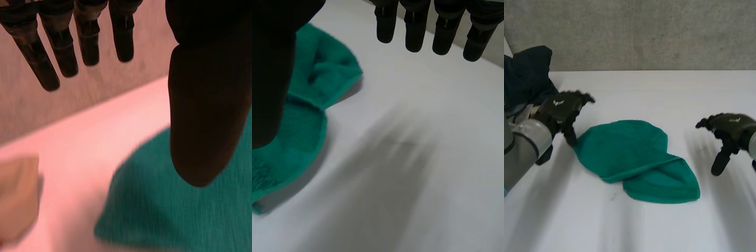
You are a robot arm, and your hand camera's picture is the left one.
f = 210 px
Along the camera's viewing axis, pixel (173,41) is 78.3 centimeters out.
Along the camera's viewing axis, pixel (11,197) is 25.0 centimeters out.
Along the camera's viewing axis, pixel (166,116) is 45.0 centimeters out.
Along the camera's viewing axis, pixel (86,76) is 66.7 centimeters out.
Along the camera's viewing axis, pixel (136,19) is 69.4 centimeters out.
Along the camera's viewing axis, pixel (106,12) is 64.4 centimeters out.
